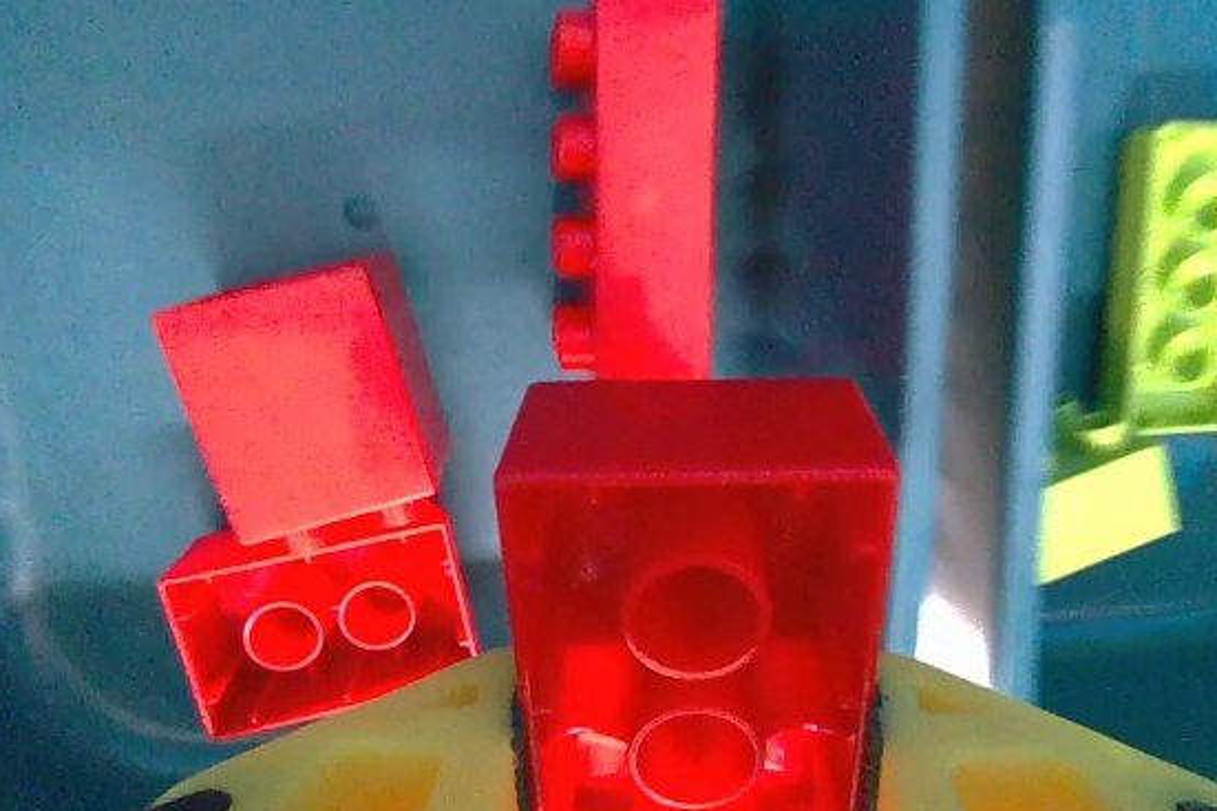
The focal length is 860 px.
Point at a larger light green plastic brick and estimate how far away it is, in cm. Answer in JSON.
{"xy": [1204, 188], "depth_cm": 17.5}
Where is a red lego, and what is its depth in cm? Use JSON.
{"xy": [699, 527], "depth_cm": 7.1}
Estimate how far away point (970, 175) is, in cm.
11.2
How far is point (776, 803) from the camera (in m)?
0.080
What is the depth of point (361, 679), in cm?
15.3
